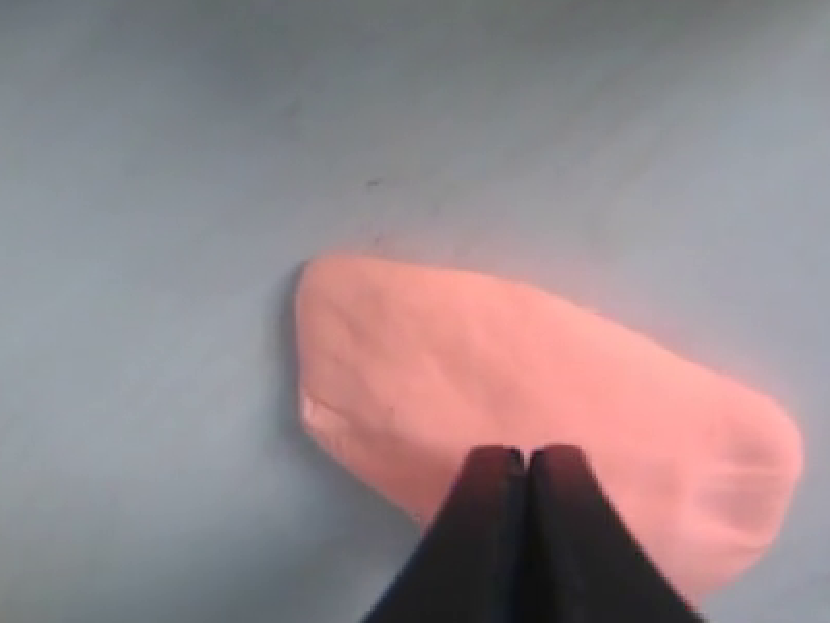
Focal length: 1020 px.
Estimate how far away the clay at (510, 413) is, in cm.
14.0
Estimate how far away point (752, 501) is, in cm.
13.8
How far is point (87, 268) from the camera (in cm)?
15.2
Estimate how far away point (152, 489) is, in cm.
16.2
